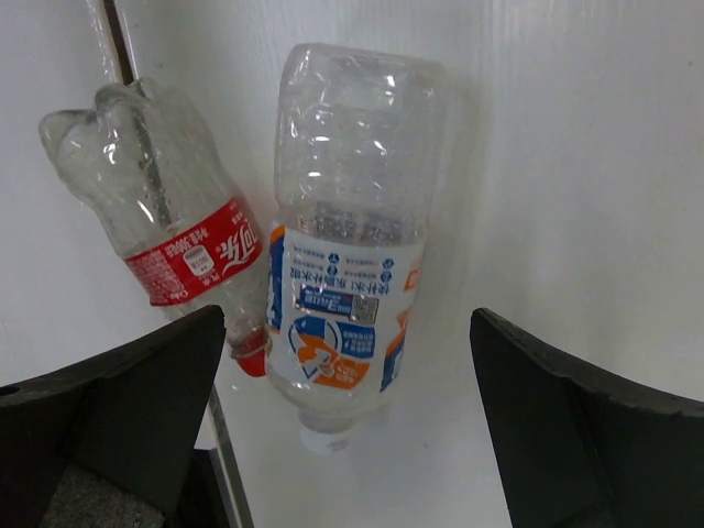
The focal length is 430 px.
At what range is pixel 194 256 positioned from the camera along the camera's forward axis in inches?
7.60

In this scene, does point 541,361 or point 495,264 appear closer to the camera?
point 541,361

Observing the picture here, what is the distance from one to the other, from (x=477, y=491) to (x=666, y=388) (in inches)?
5.02

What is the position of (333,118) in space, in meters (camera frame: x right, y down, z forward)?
(-0.014, -0.069, 0.208)

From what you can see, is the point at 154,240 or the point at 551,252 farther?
the point at 551,252

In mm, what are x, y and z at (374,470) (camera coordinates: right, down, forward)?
(8, 139, 284)

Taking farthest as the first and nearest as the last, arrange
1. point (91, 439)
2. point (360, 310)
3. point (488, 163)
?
point (488, 163)
point (360, 310)
point (91, 439)

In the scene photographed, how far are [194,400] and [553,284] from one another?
0.17 metres

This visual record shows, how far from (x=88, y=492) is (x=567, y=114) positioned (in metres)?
0.21

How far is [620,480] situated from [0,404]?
0.10 metres

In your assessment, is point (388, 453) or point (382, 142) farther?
point (388, 453)

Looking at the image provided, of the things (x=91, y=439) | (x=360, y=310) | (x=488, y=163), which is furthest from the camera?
(x=488, y=163)

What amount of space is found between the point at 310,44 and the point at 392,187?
3.00 inches

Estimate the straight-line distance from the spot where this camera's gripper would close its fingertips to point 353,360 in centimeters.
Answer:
4.1

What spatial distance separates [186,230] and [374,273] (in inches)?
3.43

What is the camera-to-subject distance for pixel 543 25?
179 millimetres

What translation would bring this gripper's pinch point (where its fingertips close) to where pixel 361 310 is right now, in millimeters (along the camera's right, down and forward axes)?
(6, 1, 25)

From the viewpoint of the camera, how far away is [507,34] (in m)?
0.18

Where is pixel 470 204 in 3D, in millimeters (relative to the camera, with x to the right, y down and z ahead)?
(53, -28, 211)

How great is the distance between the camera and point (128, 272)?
26.0 cm

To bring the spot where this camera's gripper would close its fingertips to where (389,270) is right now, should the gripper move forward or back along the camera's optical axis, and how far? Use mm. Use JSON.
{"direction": "forward", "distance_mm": 18}

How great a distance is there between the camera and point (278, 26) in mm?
198

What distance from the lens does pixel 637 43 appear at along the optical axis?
17.5cm

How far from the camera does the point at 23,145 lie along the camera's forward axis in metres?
0.24

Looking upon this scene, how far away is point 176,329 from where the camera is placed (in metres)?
0.12

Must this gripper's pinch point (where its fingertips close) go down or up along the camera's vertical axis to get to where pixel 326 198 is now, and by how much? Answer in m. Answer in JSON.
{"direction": "up", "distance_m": 0.051}

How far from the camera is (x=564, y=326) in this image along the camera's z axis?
0.22 meters
